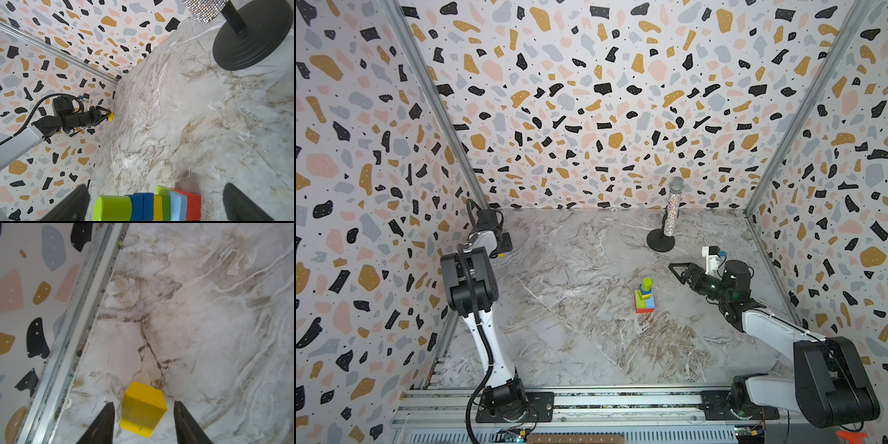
From the end effector's own viewpoint, up or down to point at the tower @ (147, 210)? down
Along the line the hand is pointing, how far ahead of the fingertips does the tower @ (147, 210) lie? Answer in m. Just the number. 0.043
Lateral shift needed to align the end effector with the tower @ (147, 210)? Answer in m. 0.009 left
